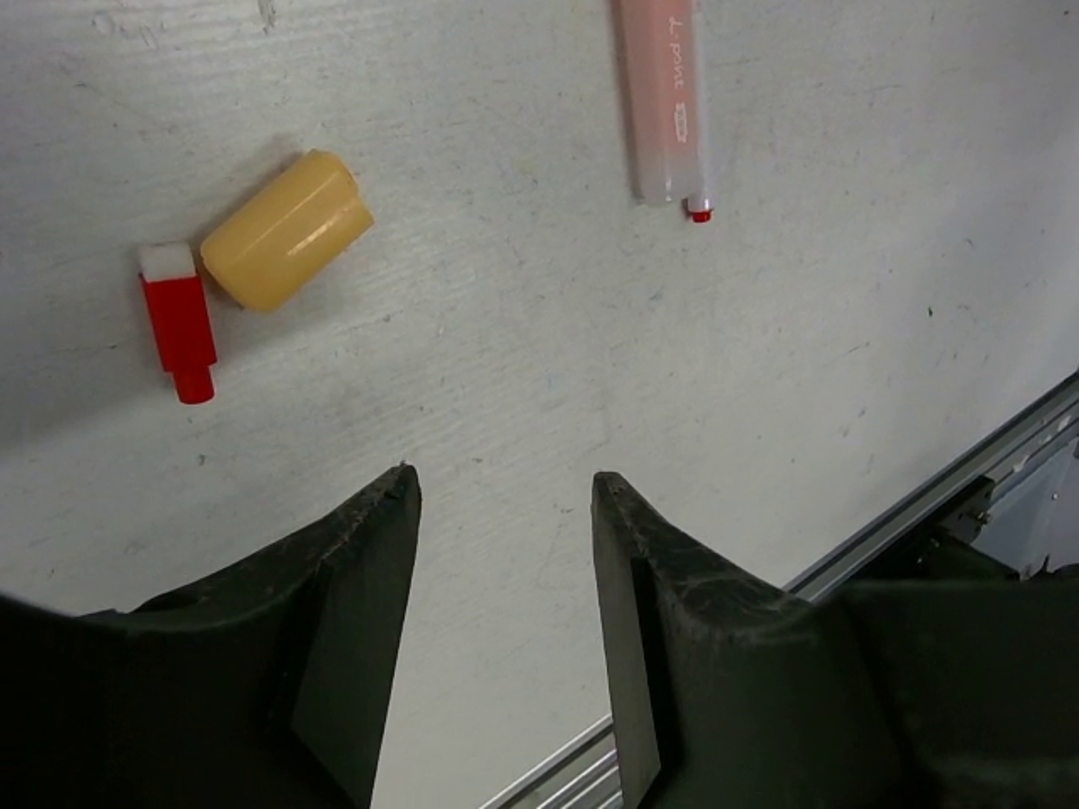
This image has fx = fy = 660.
<question>What would the yellow cap at pixel (309, 214) measure tip to tip (cm)? Reply in plain English.</question>
<answer>The overall length of the yellow cap at pixel (309, 214) works out to 4.2 cm.</answer>
<question>The length of the red cap at pixel (174, 299) is what (cm)? Reply in plain English.</question>
<answer>Lengthwise, the red cap at pixel (174, 299) comes in at around 3.4 cm.</answer>
<question>Estimate the red cap at pixel (174, 299)'s real width, not how big it looks in the image. In cm, please. Reply in plain English.</question>
<answer>A gripper closing on the red cap at pixel (174, 299) needs an opening of about 1.2 cm.</answer>
